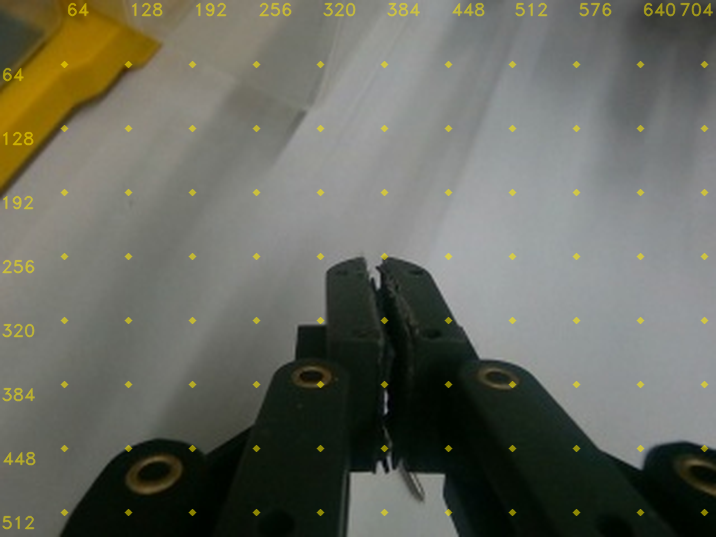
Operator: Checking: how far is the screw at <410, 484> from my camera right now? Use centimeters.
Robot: 14.6 centimetres
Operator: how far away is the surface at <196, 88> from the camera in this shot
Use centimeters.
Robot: 19.2 centimetres
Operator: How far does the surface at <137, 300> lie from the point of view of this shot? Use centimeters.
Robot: 15.3 centimetres
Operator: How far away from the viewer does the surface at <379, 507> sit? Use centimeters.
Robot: 14.2 centimetres
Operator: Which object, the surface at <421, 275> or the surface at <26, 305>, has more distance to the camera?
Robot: the surface at <26, 305>
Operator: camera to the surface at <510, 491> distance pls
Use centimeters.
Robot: 5.6 centimetres
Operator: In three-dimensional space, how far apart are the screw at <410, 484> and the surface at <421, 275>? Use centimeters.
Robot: 7.7 centimetres
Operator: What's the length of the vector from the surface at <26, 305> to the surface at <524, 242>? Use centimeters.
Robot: 17.5 centimetres
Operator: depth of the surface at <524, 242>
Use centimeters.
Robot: 19.0 centimetres
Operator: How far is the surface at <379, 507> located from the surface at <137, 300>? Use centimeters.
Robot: 9.8 centimetres
